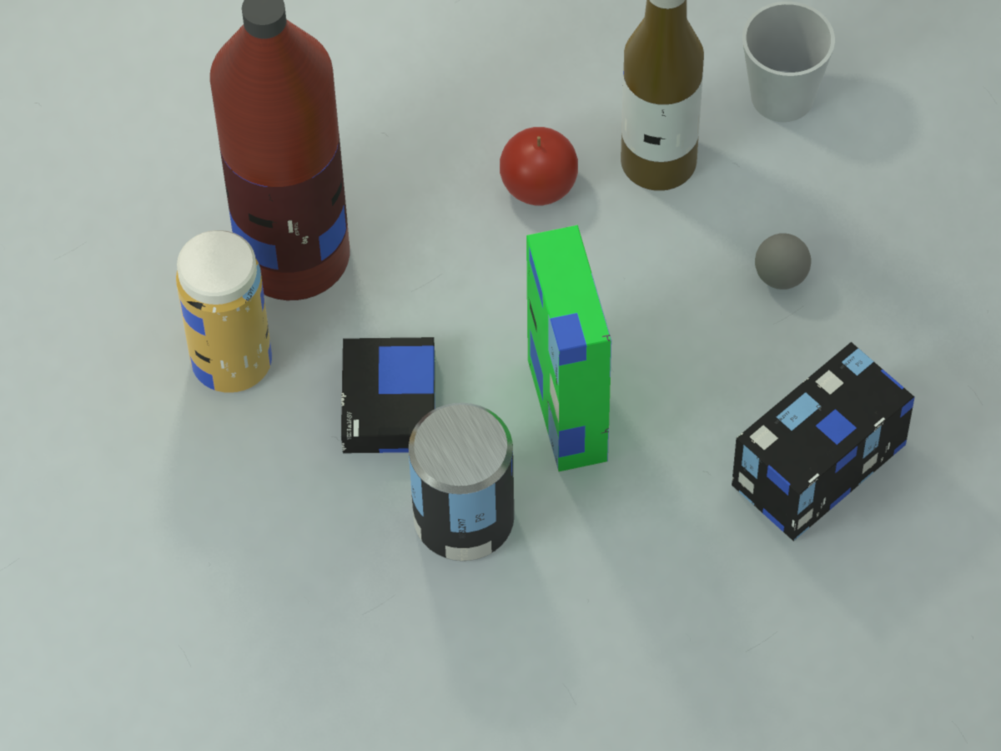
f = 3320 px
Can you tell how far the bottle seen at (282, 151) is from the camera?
2.37m
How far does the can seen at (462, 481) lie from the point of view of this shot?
2.33m
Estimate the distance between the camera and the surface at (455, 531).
2.38m
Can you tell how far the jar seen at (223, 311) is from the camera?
2.40m
